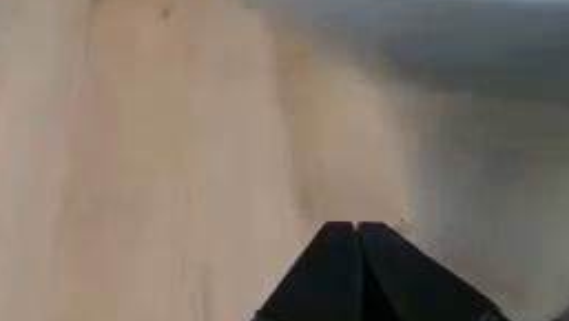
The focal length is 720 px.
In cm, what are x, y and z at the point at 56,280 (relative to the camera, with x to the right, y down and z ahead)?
(-7.8, 4.1, 24.9)

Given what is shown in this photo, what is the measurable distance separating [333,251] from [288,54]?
251 millimetres

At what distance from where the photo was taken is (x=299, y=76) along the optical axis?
1.052 feet

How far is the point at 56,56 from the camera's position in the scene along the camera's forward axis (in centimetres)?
35.4

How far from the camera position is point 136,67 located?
0.338m

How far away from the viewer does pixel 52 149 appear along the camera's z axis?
302mm

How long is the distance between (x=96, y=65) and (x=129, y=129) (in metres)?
0.056

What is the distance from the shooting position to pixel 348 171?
273mm

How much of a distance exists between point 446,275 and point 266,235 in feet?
0.561

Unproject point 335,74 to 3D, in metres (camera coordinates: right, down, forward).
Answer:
(0.023, -0.039, 0.320)

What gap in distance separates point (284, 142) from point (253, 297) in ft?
0.247

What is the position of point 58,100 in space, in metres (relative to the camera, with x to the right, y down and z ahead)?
(-0.102, -0.027, 0.327)

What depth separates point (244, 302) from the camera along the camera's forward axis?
23.4 centimetres

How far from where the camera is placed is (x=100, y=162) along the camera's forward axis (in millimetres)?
291

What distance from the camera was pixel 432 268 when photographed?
0.086m

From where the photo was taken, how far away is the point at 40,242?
26.2cm
